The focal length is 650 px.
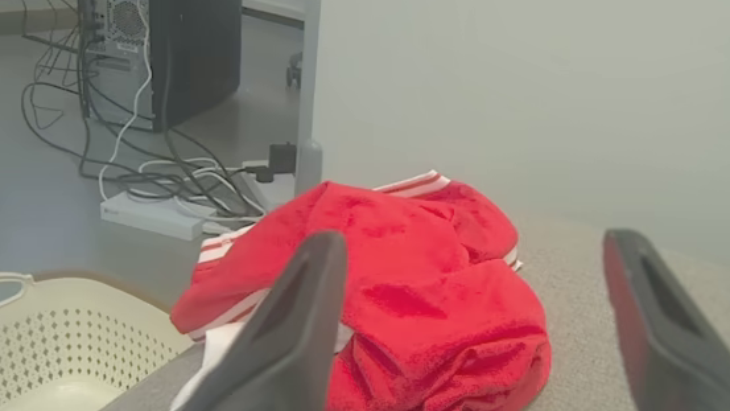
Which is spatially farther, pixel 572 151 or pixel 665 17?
pixel 572 151

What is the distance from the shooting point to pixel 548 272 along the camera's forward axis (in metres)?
0.473

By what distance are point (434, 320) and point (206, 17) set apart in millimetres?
1712

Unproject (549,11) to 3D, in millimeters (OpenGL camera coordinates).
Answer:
(233, 247, -797)

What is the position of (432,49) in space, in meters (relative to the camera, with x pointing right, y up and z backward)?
(0.093, 0.218, -0.905)

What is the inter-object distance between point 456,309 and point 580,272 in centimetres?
18.8

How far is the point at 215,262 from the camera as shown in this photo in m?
0.404

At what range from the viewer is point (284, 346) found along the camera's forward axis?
0.083 meters

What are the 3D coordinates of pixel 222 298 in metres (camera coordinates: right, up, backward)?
(-0.078, -0.051, -0.393)

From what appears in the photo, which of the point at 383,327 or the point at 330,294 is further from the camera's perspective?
the point at 383,327

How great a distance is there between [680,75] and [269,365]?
0.782 m

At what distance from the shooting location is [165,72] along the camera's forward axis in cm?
172.1

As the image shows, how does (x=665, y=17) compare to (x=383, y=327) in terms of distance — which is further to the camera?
(x=665, y=17)

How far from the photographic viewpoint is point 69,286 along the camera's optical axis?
878 millimetres

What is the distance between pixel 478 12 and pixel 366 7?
0.574 feet

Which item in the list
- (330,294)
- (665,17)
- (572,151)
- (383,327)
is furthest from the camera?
(572,151)

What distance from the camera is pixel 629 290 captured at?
3.45 inches

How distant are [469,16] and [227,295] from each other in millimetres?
595

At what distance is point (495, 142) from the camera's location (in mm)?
899

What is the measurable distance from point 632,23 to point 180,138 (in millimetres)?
1308

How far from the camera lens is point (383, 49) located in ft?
3.108

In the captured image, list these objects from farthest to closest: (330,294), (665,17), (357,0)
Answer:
(357,0) > (665,17) > (330,294)

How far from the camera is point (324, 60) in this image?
3.309ft
